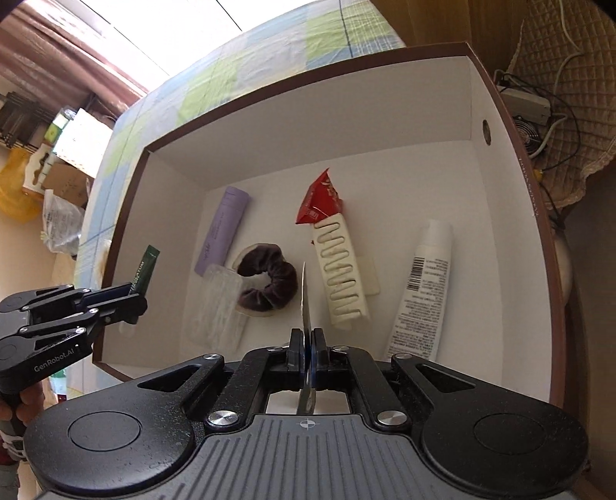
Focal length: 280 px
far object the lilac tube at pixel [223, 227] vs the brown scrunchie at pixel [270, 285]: The lilac tube
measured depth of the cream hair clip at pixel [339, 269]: 20.9cm
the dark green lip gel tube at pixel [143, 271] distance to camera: 20.8cm
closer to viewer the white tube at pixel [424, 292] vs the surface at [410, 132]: The white tube at pixel [424, 292]
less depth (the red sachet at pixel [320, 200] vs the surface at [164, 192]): The red sachet at pixel [320, 200]
